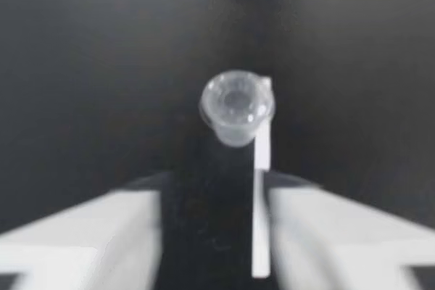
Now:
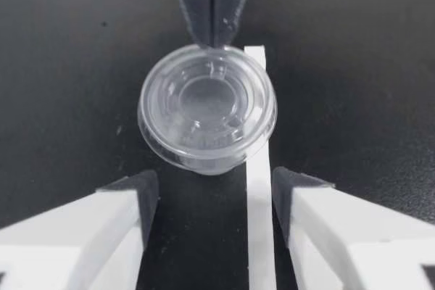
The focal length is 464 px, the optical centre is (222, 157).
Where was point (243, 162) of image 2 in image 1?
[254, 141]
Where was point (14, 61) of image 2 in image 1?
[124, 81]
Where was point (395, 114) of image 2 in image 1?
[341, 122]
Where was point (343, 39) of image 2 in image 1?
[315, 80]
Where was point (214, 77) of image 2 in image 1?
[240, 90]
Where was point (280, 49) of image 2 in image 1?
[278, 83]
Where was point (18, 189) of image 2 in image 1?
[128, 148]
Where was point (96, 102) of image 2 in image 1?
[172, 106]
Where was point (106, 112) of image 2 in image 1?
[178, 111]
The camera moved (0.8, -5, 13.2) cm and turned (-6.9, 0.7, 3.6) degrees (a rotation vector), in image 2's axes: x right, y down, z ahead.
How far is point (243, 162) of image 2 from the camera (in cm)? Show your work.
Same point in image 1: (254, 141)
Lens distortion: small
Corrected for the turn = (254, 141) rotated by (6.9, -0.7, -3.6) degrees = (246, 83)
Disparity in y = 83 − 162 = -79 px
Pixels from centre = 83 − 157 = -74 px
Depth = (focal length × move down − pixels from centre × move ahead) / disparity = (464 × (-5) − (-74) × 13.2) / (-79) = (-2320 − (-976.8)) / (-79) = -1343.2 / (-79) = 17.0 cm
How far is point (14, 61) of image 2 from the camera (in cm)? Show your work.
Same point in image 1: (124, 81)
Lens distortion: small
Corrected for the turn = (124, 81) rotated by (6.9, -0.7, -3.6) degrees = (109, 29)
Disparity in x = 109 − 14 = 95 px
Pixels from centre = 109 − 222 = -113 px
Depth = (focal length × move right − pixels from centre × move ahead) / disparity = (464 × 0.8 − (-113) × 13.2) / 95 = (371.2 − (-1491.6)) / 95 = 1862.8 / 95 = 19.6 cm
